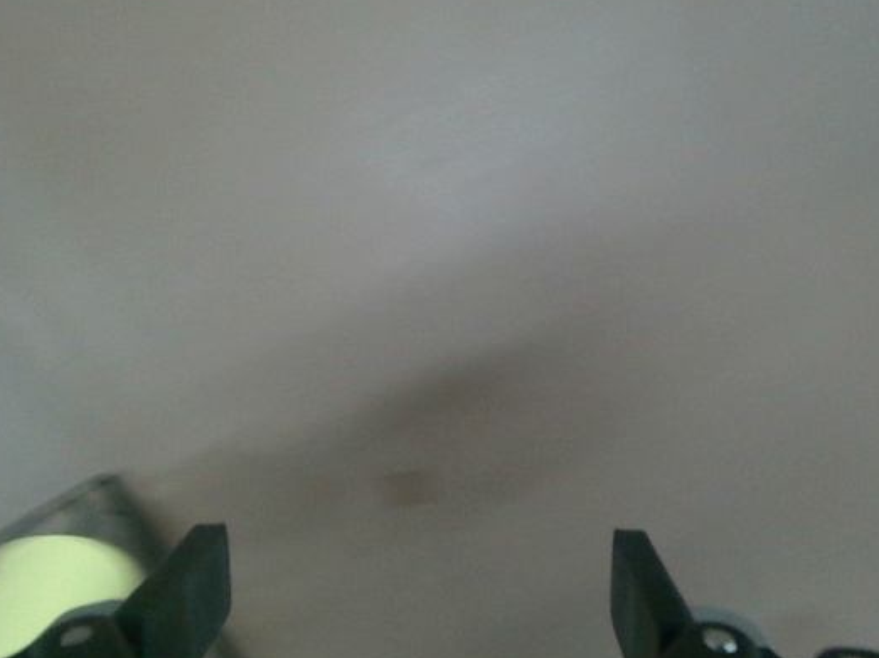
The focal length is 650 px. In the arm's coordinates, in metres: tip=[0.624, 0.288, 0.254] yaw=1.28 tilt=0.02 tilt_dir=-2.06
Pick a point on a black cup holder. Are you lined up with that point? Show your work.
Black cup holder: at (86, 500)
Going straight down, the gripper lands at: (454, 354)
Gap right in the picture ≈ -0.246 m
Gap up in the picture ≈ -0.098 m
Picture right, in the arm's axes = (cos(yaw), sin(yaw)) = (cos(1.28), sin(1.28)) = (0.287, 0.958)
Picture up, in the arm's axes = (-sin(yaw), cos(yaw)) = (-0.958, 0.287)
Move = gap right · picture right + gap up · picture up = -0.246 · (0.287, 0.958) + (-0.098) · (-0.958, 0.287) = (0.023, -0.264) m
New position = tip + move = (0.624, 0.288) + (0.023, -0.264) = (0.647, 0.024) m
Distance to move = √(0.023² + (-0.264)²) = 0.265 m
Lined up (within 0.02 m)? 0.265 ≥ 0.02, so no
